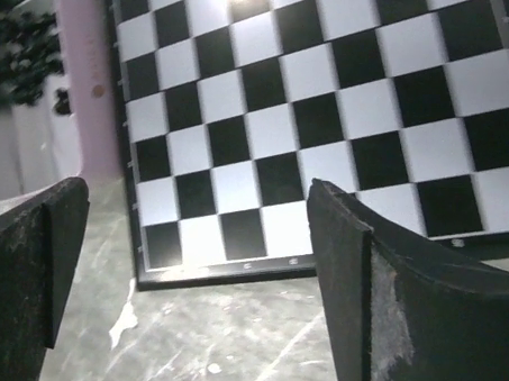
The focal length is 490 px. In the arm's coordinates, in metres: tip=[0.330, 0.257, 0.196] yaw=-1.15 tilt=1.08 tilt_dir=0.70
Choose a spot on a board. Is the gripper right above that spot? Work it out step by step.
Board: pixel (327, 54)
Spot straight below the gripper: (334, 194)
Gap right in the picture: about -0.001 m
Gap up in the picture: about 0.088 m
Picture right, in the arm's axes = (cos(yaw), sin(yaw)) = (cos(-1.15), sin(-1.15)) = (0.408, -0.913)
Picture up, in the arm's axes = (-sin(yaw), cos(yaw)) = (0.913, 0.408)
Move = gap right * picture right + gap up * picture up = -0.001 * (0.408, -0.913) + 0.088 * (0.913, 0.408) = (0.080, 0.037) m
Goal = tip + move = (0.330, 0.257) + (0.080, 0.037) = (0.410, 0.294) m
Length of the move = sqrt(0.080^2 + 0.037^2) = 0.088 m
Lined up (within 0.02 m)? 0.088 >= 0.02, so no
